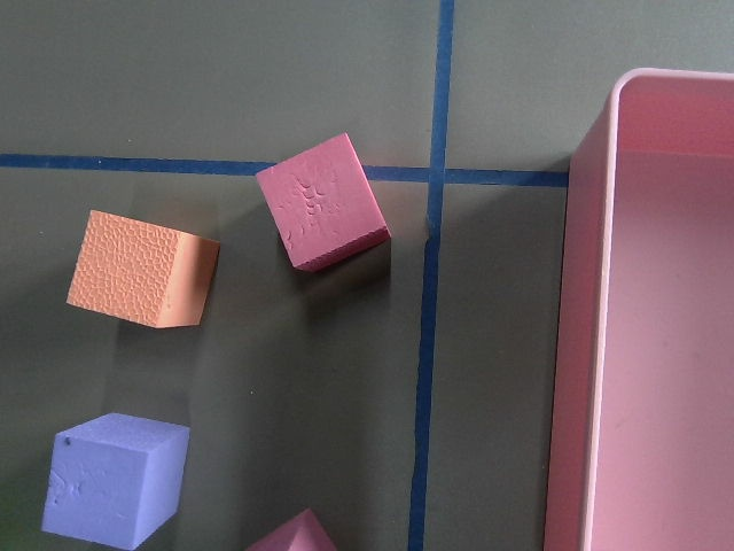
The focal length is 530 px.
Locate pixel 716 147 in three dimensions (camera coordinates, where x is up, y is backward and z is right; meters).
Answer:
(0.079, -0.331, 0.218)

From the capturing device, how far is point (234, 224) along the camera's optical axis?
0.377 meters

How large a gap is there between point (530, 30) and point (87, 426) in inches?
15.51

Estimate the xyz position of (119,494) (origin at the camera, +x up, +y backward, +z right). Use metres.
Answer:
(-0.132, -0.316, -0.148)

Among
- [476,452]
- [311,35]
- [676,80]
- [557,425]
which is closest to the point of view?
[676,80]

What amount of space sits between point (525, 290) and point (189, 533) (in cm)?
28.6

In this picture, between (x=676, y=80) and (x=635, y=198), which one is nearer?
(x=676, y=80)

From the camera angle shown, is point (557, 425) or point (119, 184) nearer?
point (557, 425)

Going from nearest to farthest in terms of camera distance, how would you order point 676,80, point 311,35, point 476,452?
point 676,80
point 476,452
point 311,35

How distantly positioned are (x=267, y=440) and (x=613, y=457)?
0.750 feet

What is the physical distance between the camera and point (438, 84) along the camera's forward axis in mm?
367

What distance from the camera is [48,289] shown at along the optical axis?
38.8 centimetres

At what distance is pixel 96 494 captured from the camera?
1.041 feet

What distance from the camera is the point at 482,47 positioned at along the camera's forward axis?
1.198 feet

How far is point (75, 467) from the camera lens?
31.9cm

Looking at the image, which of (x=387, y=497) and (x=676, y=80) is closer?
(x=676, y=80)

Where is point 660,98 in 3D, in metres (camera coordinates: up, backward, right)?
(0.091, -0.275, 0.152)

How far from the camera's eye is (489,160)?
0.361 m

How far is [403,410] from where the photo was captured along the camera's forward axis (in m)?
0.359

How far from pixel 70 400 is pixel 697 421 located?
1.405ft

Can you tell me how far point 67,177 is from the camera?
0.391 meters

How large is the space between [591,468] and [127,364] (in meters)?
0.308

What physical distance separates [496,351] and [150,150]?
28.3 centimetres
